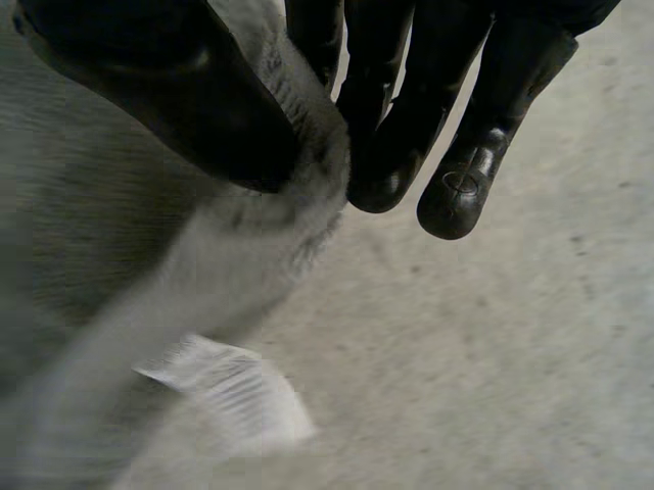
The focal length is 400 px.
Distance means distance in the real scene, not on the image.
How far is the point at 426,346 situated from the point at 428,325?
0.098ft

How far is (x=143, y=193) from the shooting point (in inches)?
20.35

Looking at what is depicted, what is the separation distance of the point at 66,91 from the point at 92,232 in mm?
192

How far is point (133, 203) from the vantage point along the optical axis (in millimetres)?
514

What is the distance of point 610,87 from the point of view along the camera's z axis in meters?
0.666

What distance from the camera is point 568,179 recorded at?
0.630 meters

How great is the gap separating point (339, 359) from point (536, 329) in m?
0.299

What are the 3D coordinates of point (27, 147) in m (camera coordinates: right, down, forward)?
(-0.376, -0.119, 0.505)

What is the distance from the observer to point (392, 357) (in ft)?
1.818

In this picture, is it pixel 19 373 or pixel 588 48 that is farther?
pixel 588 48

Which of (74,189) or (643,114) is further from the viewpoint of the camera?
(643,114)

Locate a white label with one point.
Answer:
[230,392]

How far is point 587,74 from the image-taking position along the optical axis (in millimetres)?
662

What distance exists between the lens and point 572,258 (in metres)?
0.614

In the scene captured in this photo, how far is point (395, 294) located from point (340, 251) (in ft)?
0.321

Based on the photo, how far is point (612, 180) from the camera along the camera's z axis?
64.3 cm

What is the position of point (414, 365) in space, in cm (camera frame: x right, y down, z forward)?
(12.6, 17.3, 55.7)
